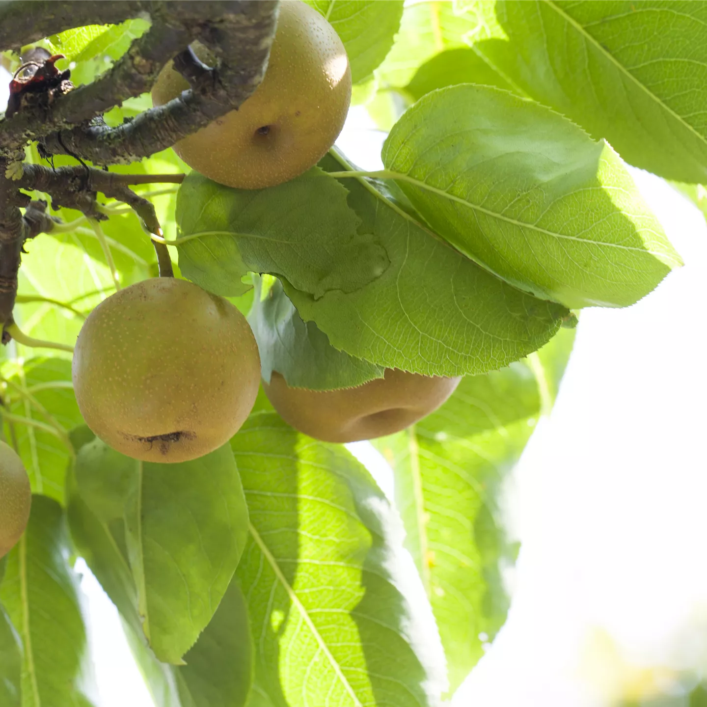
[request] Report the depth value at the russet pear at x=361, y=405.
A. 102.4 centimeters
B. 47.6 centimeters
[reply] B
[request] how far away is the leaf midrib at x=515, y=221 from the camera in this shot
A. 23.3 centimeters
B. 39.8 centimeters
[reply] B
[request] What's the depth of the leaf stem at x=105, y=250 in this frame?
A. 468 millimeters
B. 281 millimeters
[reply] A
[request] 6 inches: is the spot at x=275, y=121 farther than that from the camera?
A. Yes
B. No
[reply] A
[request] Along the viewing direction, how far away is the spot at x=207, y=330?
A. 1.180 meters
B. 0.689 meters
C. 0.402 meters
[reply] C
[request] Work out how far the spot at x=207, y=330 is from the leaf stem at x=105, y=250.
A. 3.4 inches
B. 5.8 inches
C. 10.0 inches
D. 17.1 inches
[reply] A
